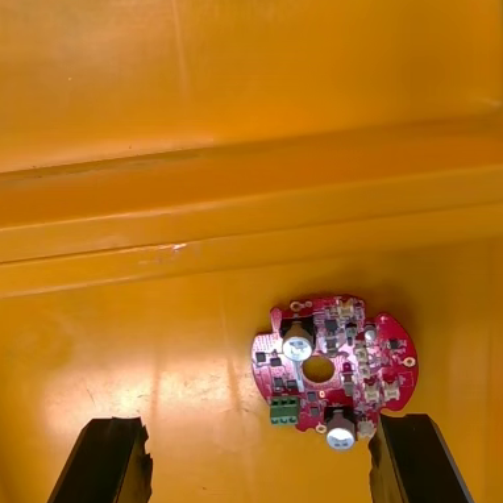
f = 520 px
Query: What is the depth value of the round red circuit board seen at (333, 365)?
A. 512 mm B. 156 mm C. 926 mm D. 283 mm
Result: D.
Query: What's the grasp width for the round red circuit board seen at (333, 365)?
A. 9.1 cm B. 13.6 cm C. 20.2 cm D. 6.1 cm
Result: A.
